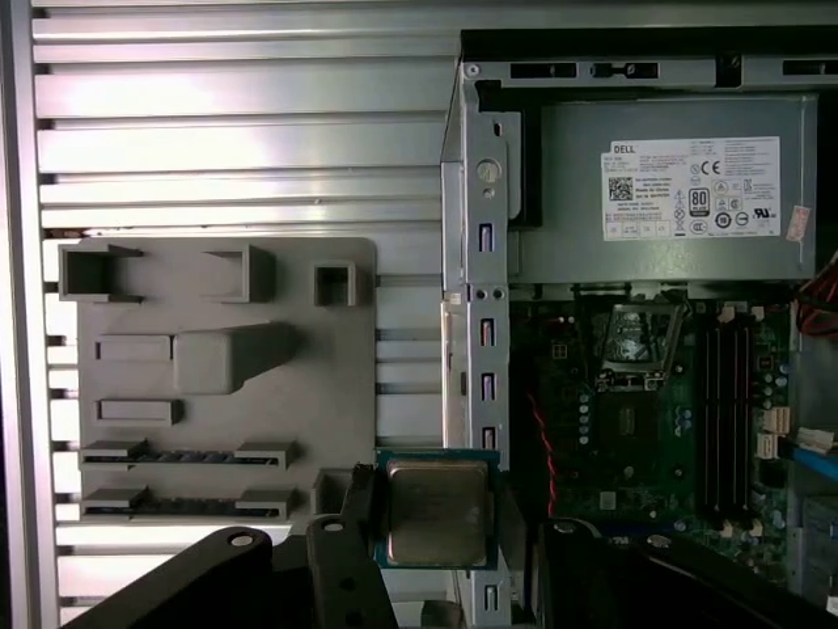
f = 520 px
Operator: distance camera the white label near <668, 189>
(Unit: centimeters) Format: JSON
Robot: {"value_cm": 22.2}
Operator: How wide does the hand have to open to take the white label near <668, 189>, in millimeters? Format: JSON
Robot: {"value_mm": 42}
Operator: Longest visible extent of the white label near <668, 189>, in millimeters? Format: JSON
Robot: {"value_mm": 77}
